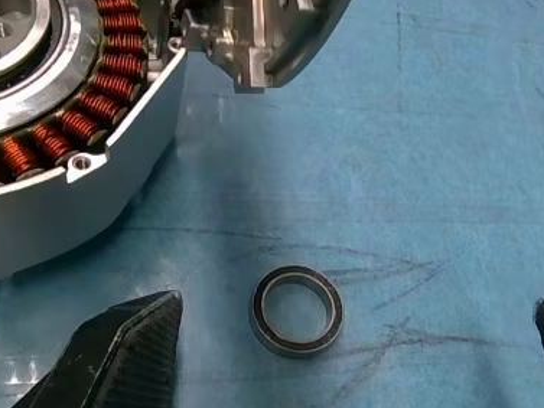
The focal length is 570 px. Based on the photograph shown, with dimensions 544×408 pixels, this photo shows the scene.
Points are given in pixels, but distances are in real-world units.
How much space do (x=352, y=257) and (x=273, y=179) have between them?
2.7 cm

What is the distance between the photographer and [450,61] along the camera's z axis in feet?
0.62

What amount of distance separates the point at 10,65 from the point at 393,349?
0.309 feet

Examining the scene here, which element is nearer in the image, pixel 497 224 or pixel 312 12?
pixel 312 12

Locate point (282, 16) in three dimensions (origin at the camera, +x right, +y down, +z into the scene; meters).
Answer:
(0.001, -0.024, 0.074)

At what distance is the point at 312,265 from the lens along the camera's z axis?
13.1 cm

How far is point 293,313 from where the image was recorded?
4.82 inches

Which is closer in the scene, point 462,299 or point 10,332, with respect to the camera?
point 10,332

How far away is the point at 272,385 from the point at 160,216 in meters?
0.04

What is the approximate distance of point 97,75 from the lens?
0.11 m

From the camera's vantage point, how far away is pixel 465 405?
12.0 cm

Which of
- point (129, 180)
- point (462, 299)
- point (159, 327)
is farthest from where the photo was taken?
point (462, 299)

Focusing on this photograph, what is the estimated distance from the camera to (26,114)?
4.04 inches

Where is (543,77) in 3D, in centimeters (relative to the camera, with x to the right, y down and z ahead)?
(9.4, -4.4, 19.6)

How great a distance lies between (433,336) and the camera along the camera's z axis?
5.03 inches

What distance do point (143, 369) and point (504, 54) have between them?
0.557ft

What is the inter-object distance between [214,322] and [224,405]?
1.7cm

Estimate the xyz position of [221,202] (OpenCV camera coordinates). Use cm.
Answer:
(-1.2, 0.0, 13.5)

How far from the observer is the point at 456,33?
0.647 ft

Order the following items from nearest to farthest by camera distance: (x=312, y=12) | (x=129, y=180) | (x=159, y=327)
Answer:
(x=312, y=12), (x=159, y=327), (x=129, y=180)

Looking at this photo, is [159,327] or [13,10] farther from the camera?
[13,10]

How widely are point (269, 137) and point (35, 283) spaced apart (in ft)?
0.22

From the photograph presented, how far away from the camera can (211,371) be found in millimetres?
111
